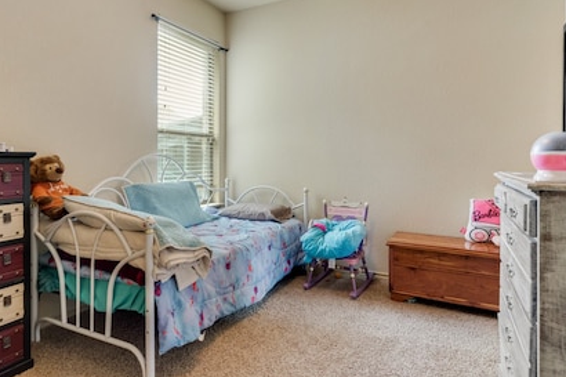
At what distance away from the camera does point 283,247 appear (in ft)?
9.92

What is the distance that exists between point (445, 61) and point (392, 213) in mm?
1340

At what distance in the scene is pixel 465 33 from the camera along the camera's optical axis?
9.41 ft

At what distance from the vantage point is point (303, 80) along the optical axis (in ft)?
11.5

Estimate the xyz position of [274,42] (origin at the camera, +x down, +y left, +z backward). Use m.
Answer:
(-1.51, 0.10, -3.62)

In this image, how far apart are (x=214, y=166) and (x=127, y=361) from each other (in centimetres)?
224

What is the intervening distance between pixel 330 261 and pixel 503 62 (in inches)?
81.7

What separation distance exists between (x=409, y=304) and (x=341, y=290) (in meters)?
0.53

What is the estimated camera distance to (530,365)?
109 centimetres

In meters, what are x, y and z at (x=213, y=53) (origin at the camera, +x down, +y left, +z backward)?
(-1.46, 0.75, -3.75)

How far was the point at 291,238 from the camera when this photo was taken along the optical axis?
3.17 m

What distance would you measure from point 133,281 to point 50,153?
3.60 feet

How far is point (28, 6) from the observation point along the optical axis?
2055 millimetres

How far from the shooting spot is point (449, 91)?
296cm

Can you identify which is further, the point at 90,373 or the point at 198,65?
the point at 198,65

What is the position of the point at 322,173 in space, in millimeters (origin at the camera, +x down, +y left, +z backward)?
(-162, -371, -3520)

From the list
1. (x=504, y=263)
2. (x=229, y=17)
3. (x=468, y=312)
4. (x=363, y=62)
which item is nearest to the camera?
(x=504, y=263)

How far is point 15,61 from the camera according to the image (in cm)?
203

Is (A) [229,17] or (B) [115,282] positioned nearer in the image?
(B) [115,282]

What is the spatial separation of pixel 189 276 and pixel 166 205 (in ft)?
3.49

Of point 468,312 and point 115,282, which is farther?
point 468,312

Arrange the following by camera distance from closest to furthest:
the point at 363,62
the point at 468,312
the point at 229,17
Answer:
the point at 468,312
the point at 363,62
the point at 229,17

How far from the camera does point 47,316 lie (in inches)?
88.7
